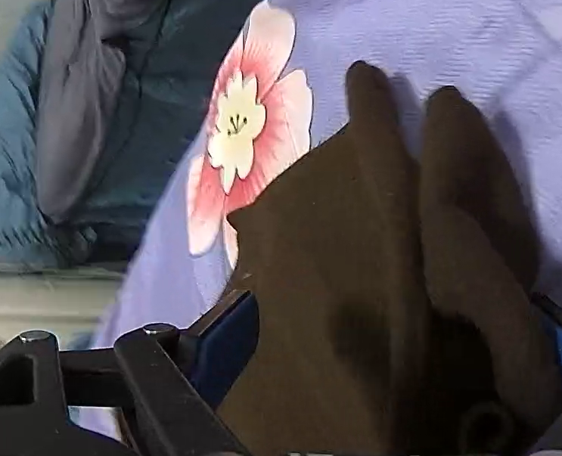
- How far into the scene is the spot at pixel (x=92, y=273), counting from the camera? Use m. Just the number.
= 1.202
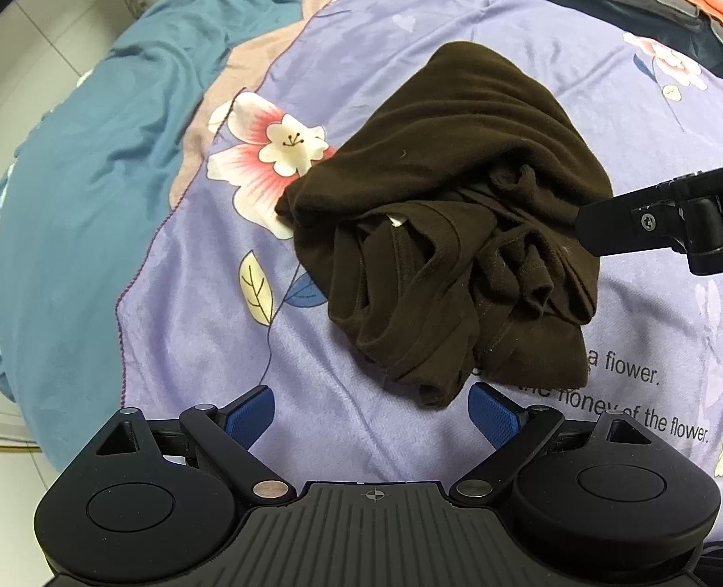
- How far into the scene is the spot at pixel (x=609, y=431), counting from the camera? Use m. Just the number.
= 0.072
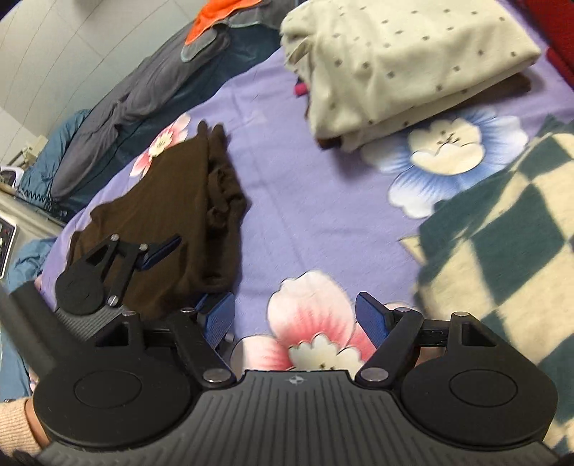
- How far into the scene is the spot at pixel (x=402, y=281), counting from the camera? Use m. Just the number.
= 0.175
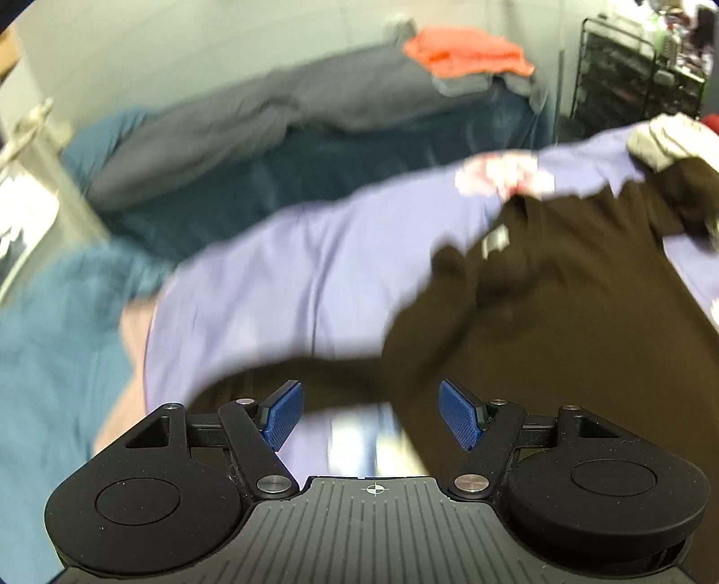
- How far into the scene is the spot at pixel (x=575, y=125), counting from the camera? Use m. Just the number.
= 1.006
